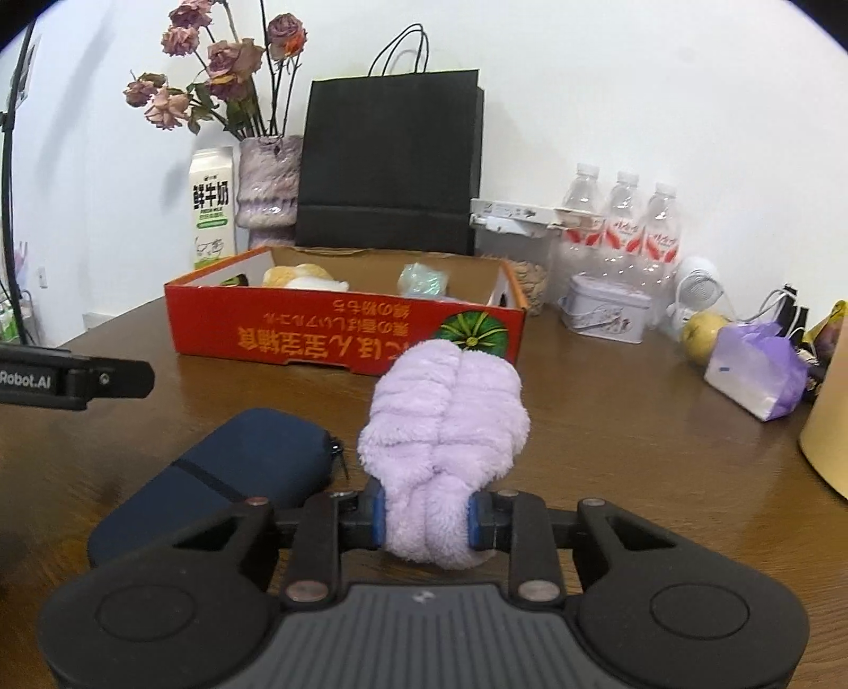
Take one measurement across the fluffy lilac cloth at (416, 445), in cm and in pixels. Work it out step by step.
True size ≈ 5.0 cm
Opposite edges: (364, 429), (504, 474)
Apparent size = √((504 − 364)² + (474 − 429)²) = 147 px
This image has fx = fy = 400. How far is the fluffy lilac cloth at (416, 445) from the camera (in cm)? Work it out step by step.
Distance = focal length × true size ÷ apparent size = 400 × 5.0 ÷ 147 = 13.6 cm
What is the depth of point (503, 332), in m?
0.295
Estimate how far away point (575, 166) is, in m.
0.501
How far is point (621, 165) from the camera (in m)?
0.478
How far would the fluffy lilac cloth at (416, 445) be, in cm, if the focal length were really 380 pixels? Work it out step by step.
Distance = focal length × true size ÷ apparent size = 380 × 5.0 ÷ 147 = 12.9 cm
